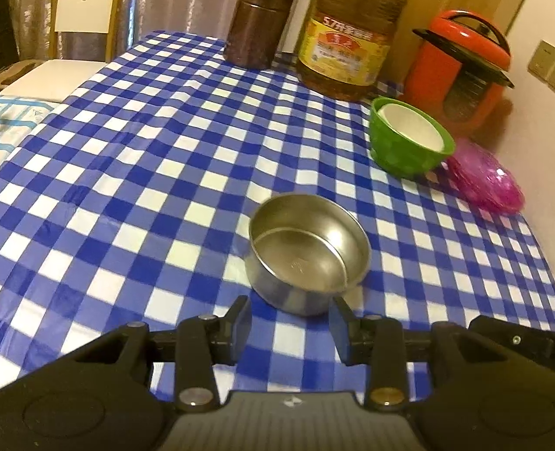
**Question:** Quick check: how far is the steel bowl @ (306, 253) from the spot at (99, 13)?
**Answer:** 57.9 in

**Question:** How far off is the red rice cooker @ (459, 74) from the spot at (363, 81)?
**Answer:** 7.8 in

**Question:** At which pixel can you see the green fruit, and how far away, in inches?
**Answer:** can't see any green fruit

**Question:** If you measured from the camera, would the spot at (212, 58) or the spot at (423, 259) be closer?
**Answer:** the spot at (423, 259)

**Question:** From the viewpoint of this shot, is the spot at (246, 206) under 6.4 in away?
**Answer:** no

